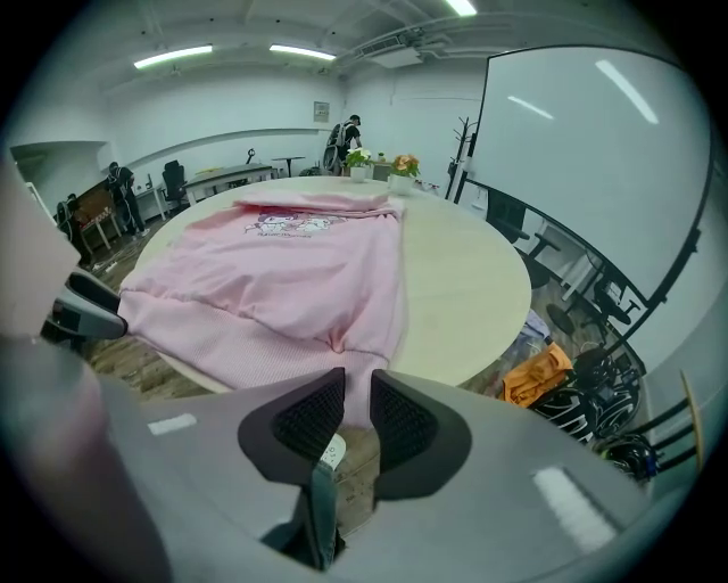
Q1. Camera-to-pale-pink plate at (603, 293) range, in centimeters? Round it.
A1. This image doesn't seem to have a pale-pink plate in it.

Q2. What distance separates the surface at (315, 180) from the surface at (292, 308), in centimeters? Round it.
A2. 74 cm

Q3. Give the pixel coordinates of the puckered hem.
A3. (336, 341)

